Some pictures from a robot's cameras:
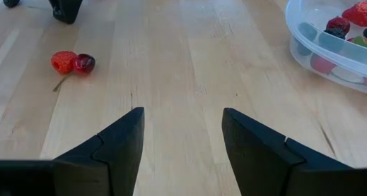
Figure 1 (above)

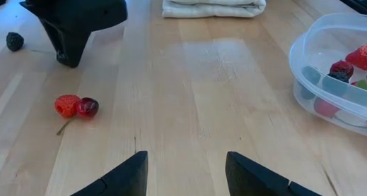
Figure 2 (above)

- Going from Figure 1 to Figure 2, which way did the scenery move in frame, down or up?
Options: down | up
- down
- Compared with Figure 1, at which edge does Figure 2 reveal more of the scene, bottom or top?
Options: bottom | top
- top
